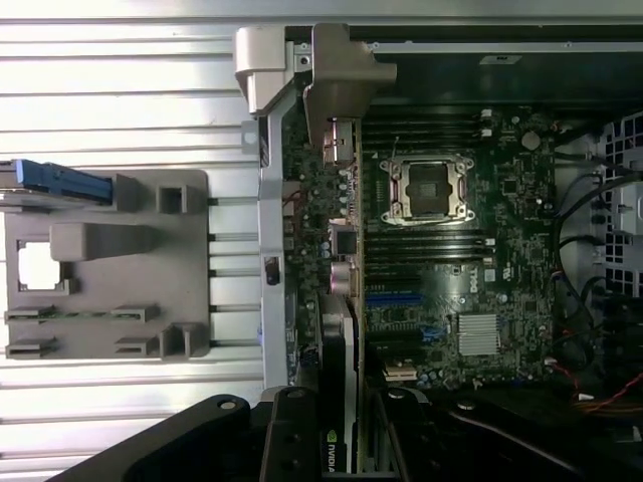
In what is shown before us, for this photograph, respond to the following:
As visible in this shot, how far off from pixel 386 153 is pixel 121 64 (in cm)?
30.7

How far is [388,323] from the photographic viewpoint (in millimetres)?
432

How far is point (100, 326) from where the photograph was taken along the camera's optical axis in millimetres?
433

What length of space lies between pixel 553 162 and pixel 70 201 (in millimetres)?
491

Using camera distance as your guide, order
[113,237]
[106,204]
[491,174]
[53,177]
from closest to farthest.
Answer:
[53,177], [113,237], [106,204], [491,174]

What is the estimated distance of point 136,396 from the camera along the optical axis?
1.461 feet

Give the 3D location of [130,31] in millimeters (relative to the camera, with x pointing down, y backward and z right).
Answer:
(-235, -430, -209)

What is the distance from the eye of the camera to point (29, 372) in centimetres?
44.1

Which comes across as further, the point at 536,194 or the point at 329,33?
the point at 536,194

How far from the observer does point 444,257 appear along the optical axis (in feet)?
1.408

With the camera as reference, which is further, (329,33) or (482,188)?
(482,188)

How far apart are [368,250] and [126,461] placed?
0.364 m

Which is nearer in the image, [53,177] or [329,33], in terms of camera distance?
[329,33]

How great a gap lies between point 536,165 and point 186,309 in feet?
1.369

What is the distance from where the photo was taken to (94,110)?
43.3 cm

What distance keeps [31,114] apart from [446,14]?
18.54 inches

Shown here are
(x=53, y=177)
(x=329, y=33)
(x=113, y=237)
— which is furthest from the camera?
(x=113, y=237)

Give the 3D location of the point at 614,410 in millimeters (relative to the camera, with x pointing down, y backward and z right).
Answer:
(152, -362, 272)

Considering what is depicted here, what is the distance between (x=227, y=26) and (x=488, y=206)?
1.142 ft

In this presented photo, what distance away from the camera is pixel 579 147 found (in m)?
0.451

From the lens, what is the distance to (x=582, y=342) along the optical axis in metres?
0.425

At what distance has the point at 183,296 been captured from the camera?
437 mm

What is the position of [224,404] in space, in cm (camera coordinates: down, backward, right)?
(4.0, -10.0, -2.5)
